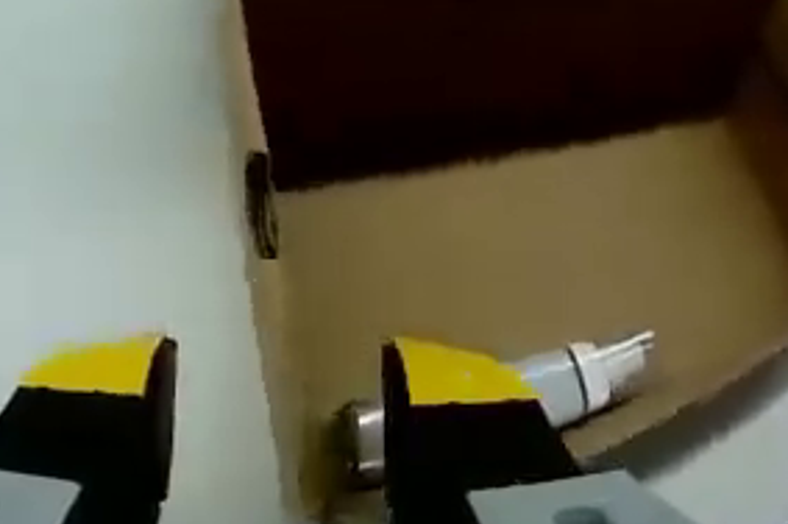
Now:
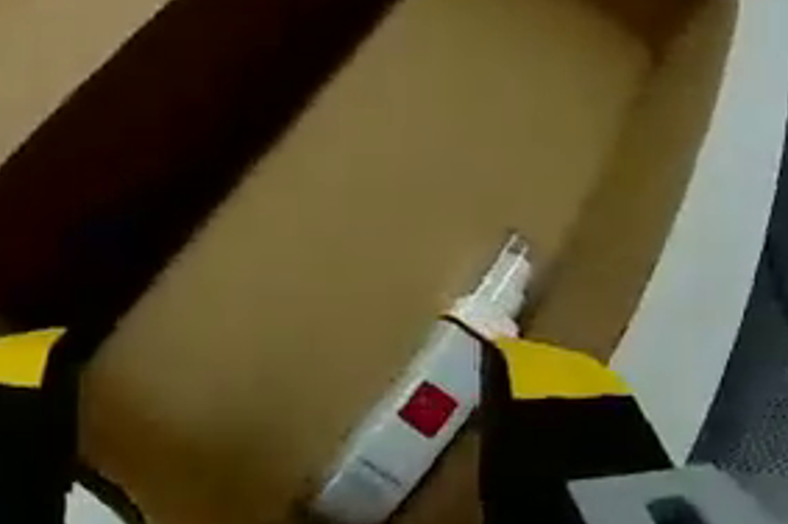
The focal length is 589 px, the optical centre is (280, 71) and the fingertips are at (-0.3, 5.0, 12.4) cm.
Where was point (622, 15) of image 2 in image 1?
out of view
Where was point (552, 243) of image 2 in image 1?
[671, 360]
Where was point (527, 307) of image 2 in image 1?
[625, 390]
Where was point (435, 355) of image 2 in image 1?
[544, 369]
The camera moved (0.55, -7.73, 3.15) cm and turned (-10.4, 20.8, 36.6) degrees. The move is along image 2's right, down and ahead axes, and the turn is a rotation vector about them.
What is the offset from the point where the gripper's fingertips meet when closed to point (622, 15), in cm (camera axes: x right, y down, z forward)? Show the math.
Match in image 1: out of view, so can't triangulate
Depth by eye ≈ 26.5 cm
Right of the camera ≈ 17.6 cm
Down from the camera ≈ -2.9 cm
Offset = (right, down, depth) − fingertips = (17.6, -2.9, 26.5) − (-0.3, 5.0, 12.4) = (17.9, -7.9, 14.1) cm
Is that point where the fingertips would close? no
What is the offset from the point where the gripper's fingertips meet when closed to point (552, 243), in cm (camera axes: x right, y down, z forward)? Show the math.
Match in image 1: (671, 360)
Lens distortion: too large to triangulate
Depth by eye ≈ 21.5 cm
Right of the camera ≈ 11.1 cm
Down from the camera ≈ 7.0 cm
Offset = (right, down, depth) − fingertips = (11.1, 7.0, 21.5) − (-0.3, 5.0, 12.4) = (11.4, 2.0, 9.1) cm
Is that point where the fingertips would close? no
